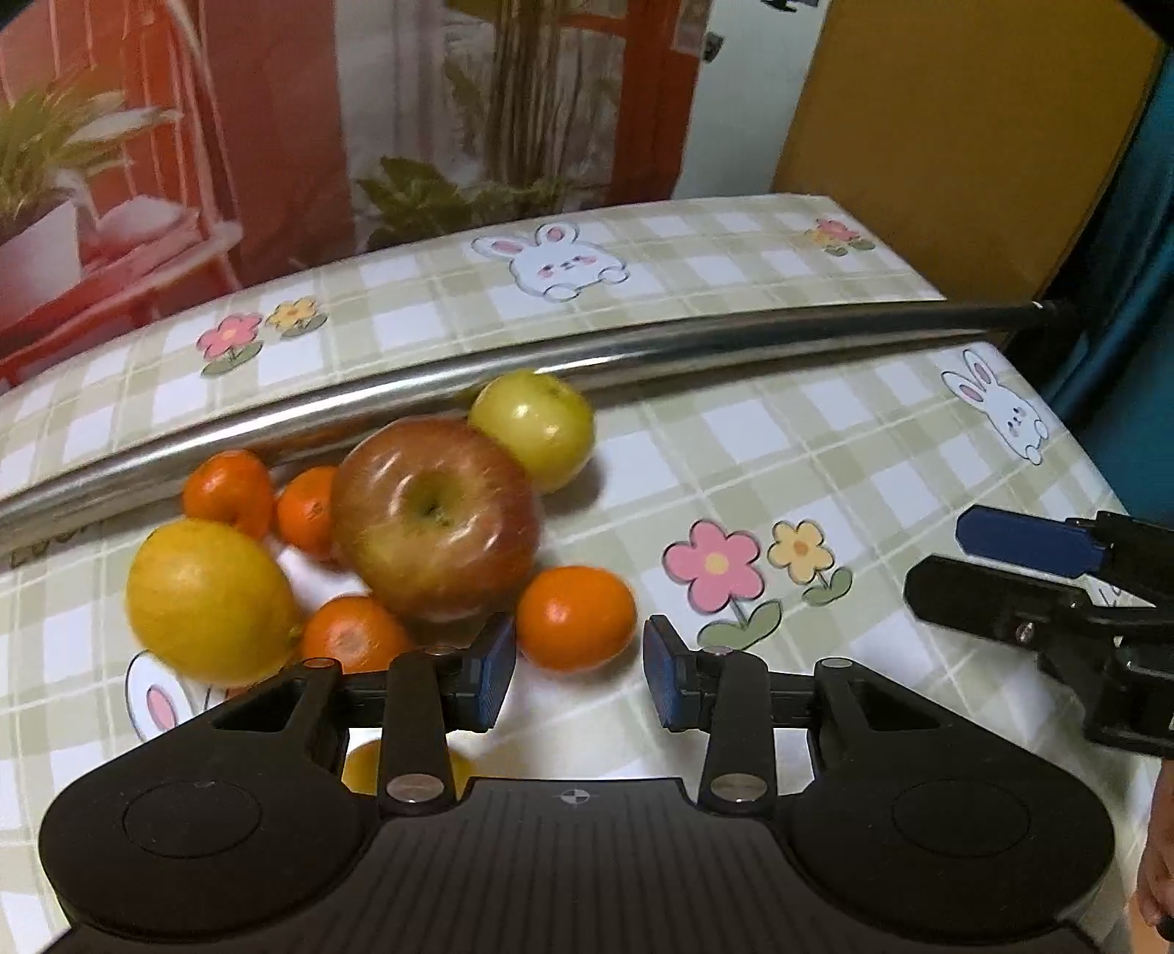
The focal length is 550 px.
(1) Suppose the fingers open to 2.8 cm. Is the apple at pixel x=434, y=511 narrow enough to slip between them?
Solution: no
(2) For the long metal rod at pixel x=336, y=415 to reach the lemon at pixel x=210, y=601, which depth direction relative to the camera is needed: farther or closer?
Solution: closer
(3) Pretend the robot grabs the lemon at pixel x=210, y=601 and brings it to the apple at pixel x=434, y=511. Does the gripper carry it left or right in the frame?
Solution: right
